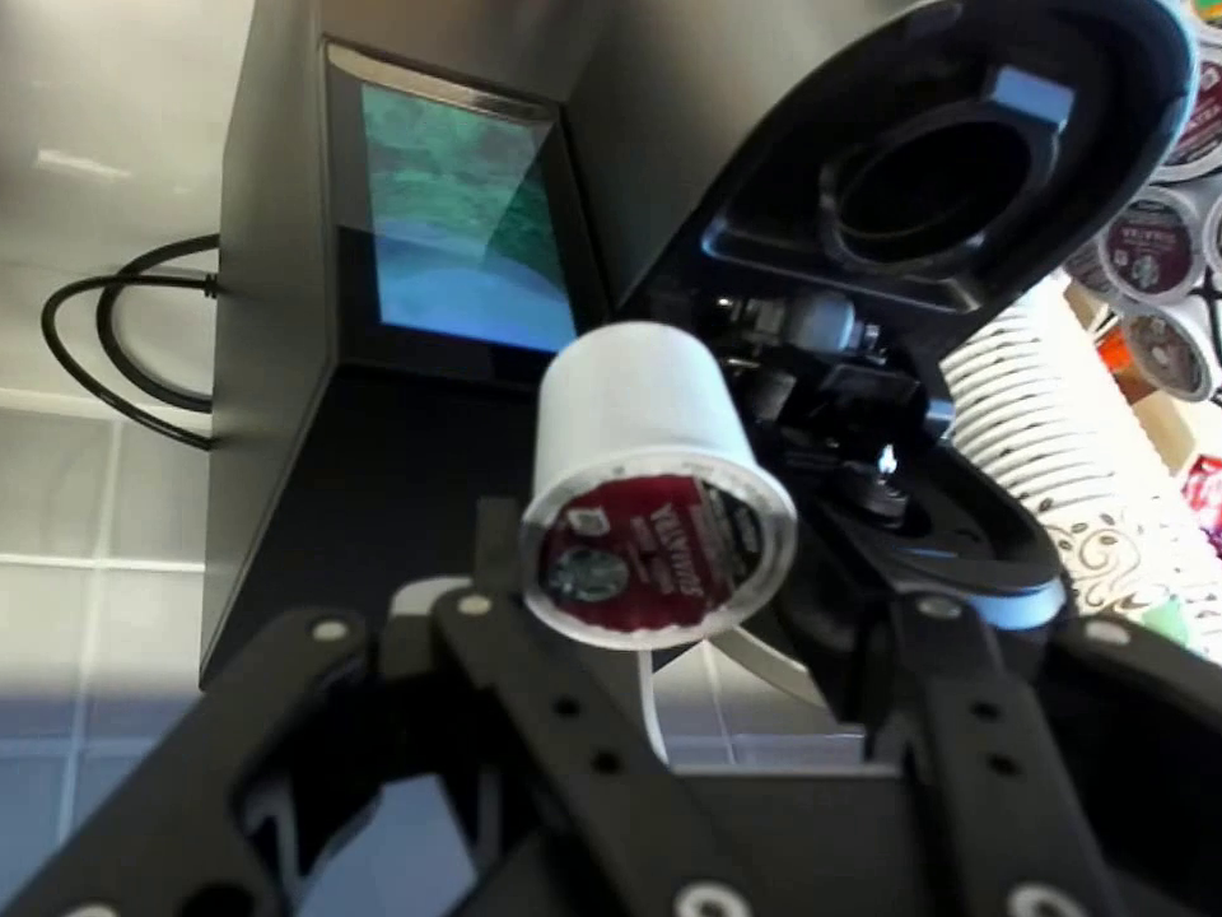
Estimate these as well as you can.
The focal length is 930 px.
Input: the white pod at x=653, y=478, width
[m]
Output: 0.042 m
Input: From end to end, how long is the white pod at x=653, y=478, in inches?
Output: 2.4 in
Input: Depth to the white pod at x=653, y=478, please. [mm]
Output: 146 mm
